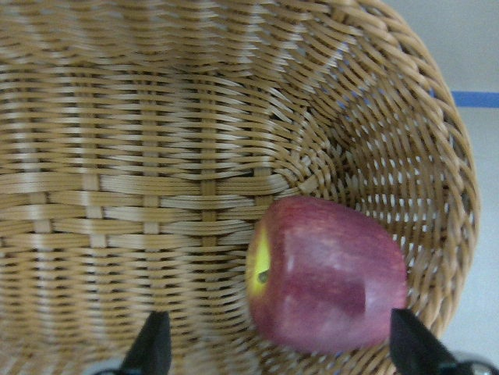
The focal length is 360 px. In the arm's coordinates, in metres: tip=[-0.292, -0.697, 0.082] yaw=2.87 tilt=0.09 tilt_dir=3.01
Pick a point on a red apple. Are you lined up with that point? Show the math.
Red apple: at (326, 283)
Where the gripper would land: (274, 310)
Offset right in the picture ≈ 0.023 m
Offset up in the picture ≈ 0.014 m
Picture right, in the arm's axes = (cos(yaw), sin(yaw)) = (cos(2.87), sin(2.87)) = (-0.963, 0.268)
Picture up, in the arm's axes = (-sin(yaw), cos(yaw)) = (-0.268, -0.963)
Move = offset right × picture right + offset up × picture up = 0.023 × (-0.963, 0.268) + 0.014 × (-0.268, -0.963) = (-0.026, -0.007) m
New position = tip + move = (-0.292, -0.697) + (-0.026, -0.007) = (-0.318, -0.704) m
Distance to move = √((-0.026)² + (-0.007)²) = 0.027 m
Lined up (within 0.02 m)? 0.027 ≥ 0.02, so no
